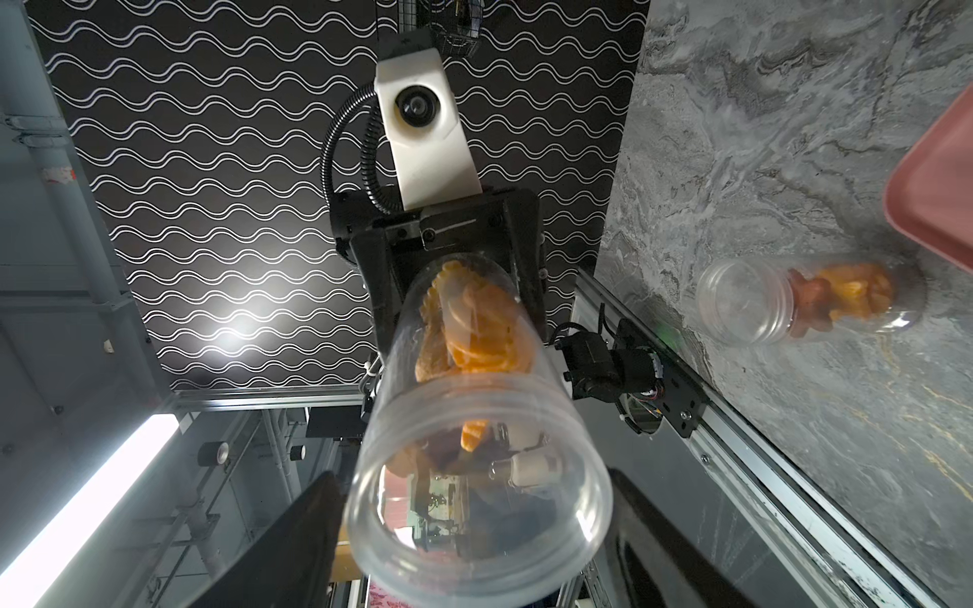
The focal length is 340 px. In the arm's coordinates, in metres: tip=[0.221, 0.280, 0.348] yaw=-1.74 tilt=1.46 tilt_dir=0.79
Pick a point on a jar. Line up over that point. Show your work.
Jar: at (765, 300)
Going straight down, the gripper lands at: (473, 491)
Error right in the image ≈ -0.099 m (as if seen from straight overhead; perspective puts the point's pixel right of the landing spot)
Error up in the image ≈ 0.069 m
Image right, in the arm's axes = (cos(yaw), sin(yaw)) = (cos(-1.74), sin(-1.74)) = (-0.168, -0.986)
Image up, in the arm's axes = (-sin(yaw), cos(yaw)) = (0.986, -0.168)
Move = error right * image right + error up * image up = -0.099 * (-0.168, -0.986) + 0.069 * (0.986, -0.168) = (0.085, 0.086) m
Goal = tip + move = (0.221, 0.280) + (0.085, 0.086) = (0.306, 0.366) m
Length of the move = sqrt(0.085^2 + 0.086^2) = 0.121 m
Lined up before moving (within 0.02 m)? 0.121 >= 0.02, so no
